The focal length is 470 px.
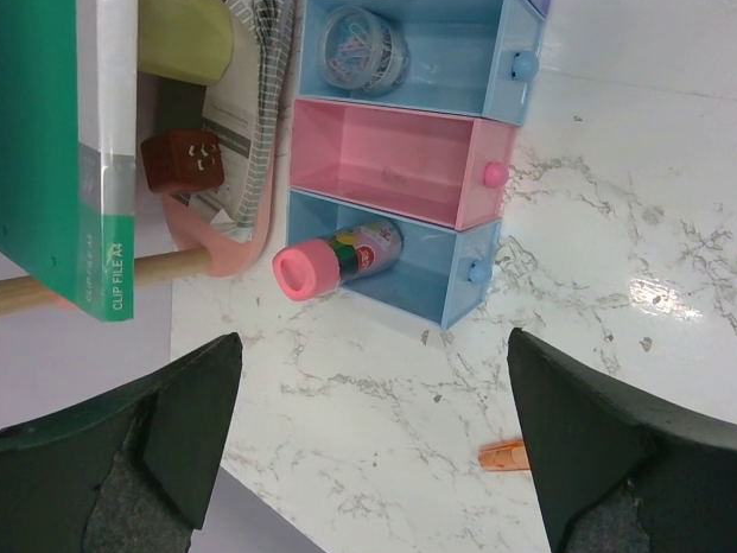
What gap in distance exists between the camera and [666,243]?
1.027ft

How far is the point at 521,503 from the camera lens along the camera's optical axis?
0.416 m

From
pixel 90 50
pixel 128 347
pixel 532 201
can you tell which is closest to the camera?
pixel 90 50

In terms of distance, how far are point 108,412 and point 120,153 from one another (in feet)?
0.903

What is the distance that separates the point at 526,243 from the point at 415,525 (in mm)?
327

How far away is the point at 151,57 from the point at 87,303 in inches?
8.72

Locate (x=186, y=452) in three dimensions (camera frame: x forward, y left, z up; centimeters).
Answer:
(10.7, 4.2, -4.1)

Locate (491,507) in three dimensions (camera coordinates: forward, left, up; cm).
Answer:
(43.5, -11.7, -21.9)

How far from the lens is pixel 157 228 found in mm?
604

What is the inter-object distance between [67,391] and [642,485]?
0.687 metres

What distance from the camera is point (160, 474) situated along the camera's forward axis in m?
0.095

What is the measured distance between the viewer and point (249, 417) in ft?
2.049

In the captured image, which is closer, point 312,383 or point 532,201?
point 532,201

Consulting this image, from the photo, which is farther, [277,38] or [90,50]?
[277,38]

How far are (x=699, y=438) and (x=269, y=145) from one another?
1.492ft

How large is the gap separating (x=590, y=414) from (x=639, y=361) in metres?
0.296

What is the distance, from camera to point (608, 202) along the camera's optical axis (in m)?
0.329

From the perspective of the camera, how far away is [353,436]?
52.1 centimetres

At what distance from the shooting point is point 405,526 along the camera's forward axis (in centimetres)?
50.2

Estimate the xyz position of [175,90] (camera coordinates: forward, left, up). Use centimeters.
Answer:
(51.5, 21.3, 20.4)

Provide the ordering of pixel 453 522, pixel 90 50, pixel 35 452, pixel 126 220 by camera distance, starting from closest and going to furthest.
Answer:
1. pixel 35 452
2. pixel 90 50
3. pixel 126 220
4. pixel 453 522

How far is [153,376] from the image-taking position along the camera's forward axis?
106mm

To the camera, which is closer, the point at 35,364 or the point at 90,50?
the point at 90,50
